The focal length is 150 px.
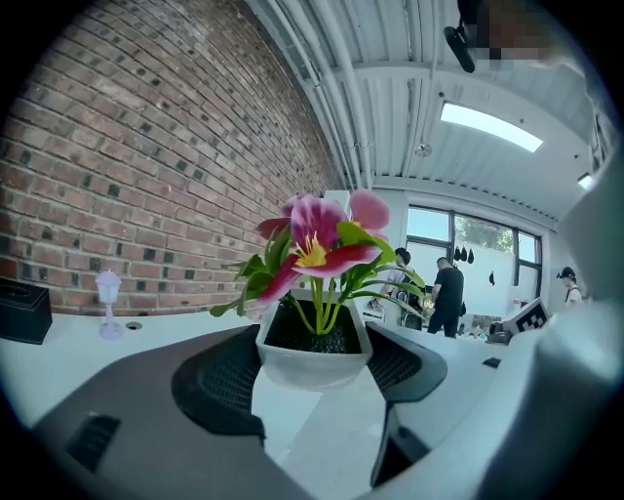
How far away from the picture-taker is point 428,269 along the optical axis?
7.453 feet

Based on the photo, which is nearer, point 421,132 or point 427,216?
point 421,132

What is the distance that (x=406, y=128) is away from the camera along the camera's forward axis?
4.531ft

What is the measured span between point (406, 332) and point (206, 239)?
0.74 m

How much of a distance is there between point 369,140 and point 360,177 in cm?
57.0

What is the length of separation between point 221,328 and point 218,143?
825 millimetres

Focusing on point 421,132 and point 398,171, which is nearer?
point 421,132

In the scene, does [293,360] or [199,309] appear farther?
[199,309]

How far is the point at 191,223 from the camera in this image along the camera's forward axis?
506mm

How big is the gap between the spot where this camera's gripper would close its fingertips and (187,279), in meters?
0.68

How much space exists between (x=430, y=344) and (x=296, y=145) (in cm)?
137.6

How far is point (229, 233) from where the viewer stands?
0.69 meters

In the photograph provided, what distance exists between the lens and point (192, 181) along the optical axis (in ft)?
1.55

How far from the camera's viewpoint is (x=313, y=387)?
7.5 cm

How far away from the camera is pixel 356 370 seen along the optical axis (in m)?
0.07

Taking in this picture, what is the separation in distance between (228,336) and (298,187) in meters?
1.29

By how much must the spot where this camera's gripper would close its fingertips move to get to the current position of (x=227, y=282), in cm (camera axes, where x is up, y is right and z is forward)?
(-12.2, -46.2, 60.6)

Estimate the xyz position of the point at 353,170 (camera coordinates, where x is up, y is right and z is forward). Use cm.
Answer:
(117.4, 60.4, 197.0)

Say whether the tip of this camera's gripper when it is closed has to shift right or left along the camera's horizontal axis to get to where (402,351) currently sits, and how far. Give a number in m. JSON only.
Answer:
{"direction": "right", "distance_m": 0.033}

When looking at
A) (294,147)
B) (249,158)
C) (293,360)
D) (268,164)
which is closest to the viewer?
(293,360)

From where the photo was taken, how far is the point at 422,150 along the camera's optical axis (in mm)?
1234

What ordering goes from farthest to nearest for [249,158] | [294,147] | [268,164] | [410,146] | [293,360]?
[410,146]
[294,147]
[268,164]
[249,158]
[293,360]

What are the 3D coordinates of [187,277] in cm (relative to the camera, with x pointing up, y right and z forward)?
(-11.9, -53.6, 51.6)

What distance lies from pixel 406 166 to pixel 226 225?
2718 mm

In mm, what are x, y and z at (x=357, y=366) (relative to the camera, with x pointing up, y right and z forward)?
(-68, 26, 71)

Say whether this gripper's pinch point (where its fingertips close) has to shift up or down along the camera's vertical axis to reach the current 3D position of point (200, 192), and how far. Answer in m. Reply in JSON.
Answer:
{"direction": "up", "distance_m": 0.298}

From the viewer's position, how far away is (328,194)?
1.58 metres
